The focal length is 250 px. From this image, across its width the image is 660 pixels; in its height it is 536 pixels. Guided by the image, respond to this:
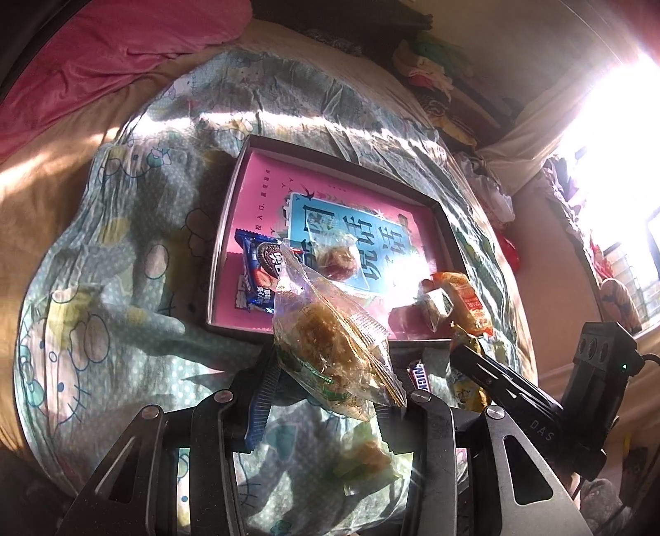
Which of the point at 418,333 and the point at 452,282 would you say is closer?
the point at 418,333

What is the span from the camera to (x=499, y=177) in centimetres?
132.3

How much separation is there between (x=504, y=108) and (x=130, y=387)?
217.2cm

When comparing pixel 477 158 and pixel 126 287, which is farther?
pixel 477 158

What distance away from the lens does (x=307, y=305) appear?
8.8 cm

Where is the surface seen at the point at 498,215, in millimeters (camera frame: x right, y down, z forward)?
(992, -385, 1176)

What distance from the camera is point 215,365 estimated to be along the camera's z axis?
162 millimetres

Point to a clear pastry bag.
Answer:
(330, 342)

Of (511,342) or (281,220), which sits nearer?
(281,220)

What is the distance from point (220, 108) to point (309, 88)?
22.9cm

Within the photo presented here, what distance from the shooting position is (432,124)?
808mm

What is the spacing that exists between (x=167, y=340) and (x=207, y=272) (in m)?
0.065

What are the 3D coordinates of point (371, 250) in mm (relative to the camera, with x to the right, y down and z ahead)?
(52, -36, 282)

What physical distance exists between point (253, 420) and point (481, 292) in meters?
0.401

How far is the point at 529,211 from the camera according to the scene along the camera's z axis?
1.265m

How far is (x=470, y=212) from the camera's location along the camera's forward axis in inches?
19.71

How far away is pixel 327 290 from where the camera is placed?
0.093m

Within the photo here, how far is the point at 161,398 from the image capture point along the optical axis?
0.126 meters

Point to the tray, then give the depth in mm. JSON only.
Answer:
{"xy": [223, 256], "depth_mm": 203}
